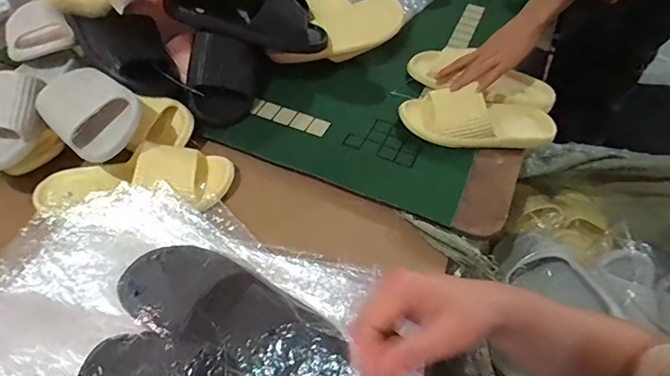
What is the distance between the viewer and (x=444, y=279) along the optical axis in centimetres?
34.5

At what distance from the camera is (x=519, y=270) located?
2.410ft

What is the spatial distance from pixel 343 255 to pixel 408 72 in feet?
1.27

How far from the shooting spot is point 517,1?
1.06m

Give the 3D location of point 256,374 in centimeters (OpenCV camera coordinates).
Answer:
(-6.7, 16.0, 37.6)

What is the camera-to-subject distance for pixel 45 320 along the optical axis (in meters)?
0.47

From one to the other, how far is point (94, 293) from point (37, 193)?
0.20 metres

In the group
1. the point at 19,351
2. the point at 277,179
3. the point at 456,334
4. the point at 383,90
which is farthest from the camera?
the point at 383,90

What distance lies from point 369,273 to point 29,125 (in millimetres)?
490

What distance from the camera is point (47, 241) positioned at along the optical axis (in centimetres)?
53.4

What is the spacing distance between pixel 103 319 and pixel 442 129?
1.764 feet

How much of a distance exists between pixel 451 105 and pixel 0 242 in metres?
0.68

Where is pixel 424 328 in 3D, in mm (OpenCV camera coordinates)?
(62, 98, 310)

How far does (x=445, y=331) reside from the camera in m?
0.31

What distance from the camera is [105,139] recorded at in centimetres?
59.1

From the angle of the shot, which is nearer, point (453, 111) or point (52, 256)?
point (52, 256)

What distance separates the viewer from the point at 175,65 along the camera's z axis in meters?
0.76

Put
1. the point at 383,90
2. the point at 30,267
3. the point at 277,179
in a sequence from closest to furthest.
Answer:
the point at 30,267, the point at 277,179, the point at 383,90

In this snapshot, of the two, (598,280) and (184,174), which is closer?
(184,174)

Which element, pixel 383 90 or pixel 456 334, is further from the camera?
pixel 383 90

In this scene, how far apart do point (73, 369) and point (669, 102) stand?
1.33m

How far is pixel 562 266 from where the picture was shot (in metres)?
0.71

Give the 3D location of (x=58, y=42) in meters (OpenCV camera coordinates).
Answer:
(-0.445, -0.234, 0.706)
